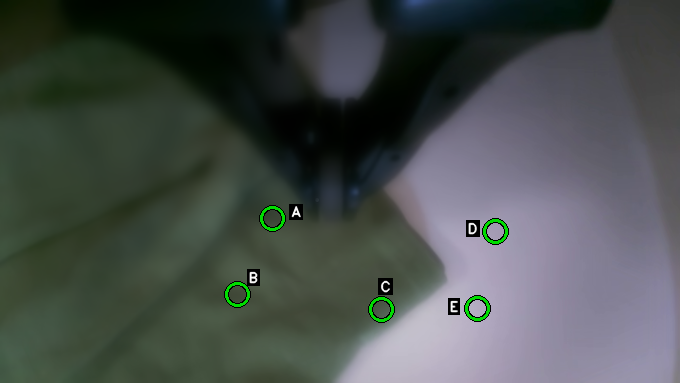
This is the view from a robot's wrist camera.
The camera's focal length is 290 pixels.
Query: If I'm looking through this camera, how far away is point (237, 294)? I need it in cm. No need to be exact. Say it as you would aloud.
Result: Thirteen centimetres.
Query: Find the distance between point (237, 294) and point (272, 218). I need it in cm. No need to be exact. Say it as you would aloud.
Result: Four centimetres.
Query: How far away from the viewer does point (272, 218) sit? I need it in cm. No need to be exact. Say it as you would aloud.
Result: Fourteen centimetres.
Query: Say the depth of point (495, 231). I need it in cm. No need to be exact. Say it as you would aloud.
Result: Fifteen centimetres.
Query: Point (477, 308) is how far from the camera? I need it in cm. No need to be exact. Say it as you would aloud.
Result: Fourteen centimetres.
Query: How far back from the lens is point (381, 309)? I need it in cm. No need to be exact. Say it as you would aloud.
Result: Thirteen centimetres.
